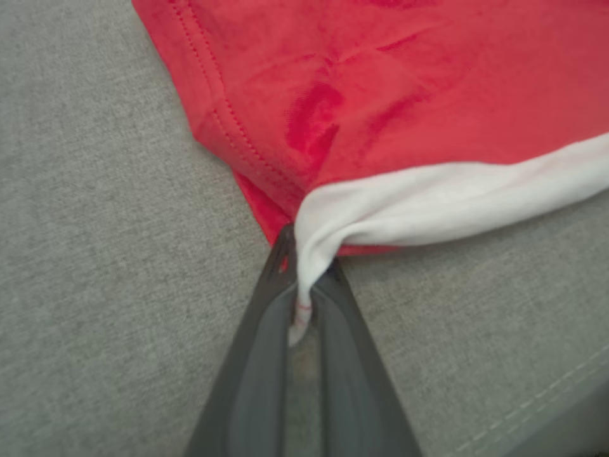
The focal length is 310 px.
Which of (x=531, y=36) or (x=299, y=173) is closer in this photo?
(x=299, y=173)

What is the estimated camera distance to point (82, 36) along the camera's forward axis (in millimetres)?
113

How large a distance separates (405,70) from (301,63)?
0.04 metres

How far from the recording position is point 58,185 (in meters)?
0.09

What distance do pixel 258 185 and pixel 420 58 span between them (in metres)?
0.07

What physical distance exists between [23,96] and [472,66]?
0.532 feet

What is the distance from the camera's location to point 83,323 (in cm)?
8.1

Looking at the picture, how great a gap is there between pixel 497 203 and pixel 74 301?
0.12 meters

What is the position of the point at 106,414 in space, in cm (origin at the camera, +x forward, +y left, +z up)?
(7.7, 5.0, -4.7)

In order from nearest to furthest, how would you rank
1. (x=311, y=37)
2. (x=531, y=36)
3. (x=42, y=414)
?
(x=42, y=414) < (x=311, y=37) < (x=531, y=36)

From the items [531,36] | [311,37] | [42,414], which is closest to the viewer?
[42,414]

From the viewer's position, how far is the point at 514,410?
0.09 m

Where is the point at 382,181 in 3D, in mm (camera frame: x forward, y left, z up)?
(83, -21, 13)

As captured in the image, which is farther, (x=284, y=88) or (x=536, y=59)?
(x=536, y=59)

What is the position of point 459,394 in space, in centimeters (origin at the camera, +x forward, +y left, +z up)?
(8.9, -4.4, -4.7)

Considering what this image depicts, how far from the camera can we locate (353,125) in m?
0.09

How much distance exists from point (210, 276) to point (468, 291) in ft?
0.25

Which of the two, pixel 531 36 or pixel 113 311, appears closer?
pixel 113 311

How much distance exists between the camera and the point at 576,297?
3.97 inches

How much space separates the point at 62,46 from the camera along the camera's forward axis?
11.1cm

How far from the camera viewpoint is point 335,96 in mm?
94

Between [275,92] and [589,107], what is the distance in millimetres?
113

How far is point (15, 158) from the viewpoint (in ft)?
0.31
